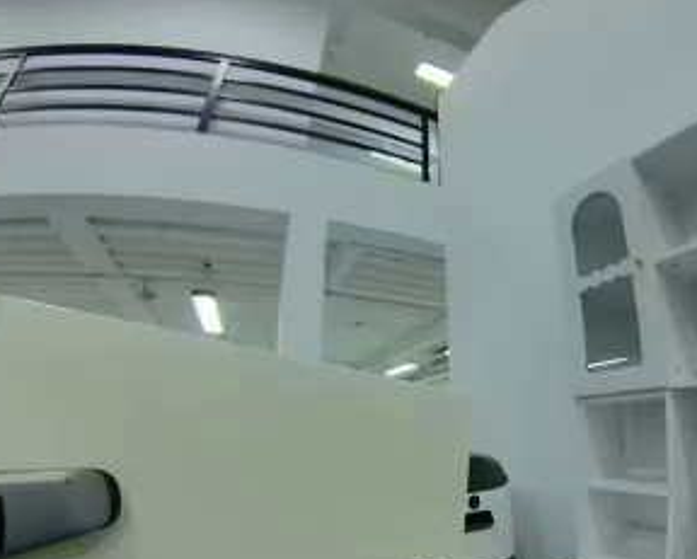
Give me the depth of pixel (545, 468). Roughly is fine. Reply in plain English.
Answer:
The depth is 1.2 m.
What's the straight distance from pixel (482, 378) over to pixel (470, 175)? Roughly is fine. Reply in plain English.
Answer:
I get 1.2 m.
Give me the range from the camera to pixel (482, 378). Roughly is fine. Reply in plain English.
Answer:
I'd estimate 1.7 m.
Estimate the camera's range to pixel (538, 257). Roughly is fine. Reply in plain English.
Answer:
1.5 m or so.
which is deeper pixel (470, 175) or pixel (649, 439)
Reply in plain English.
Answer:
Pixel (470, 175) sits farther back.
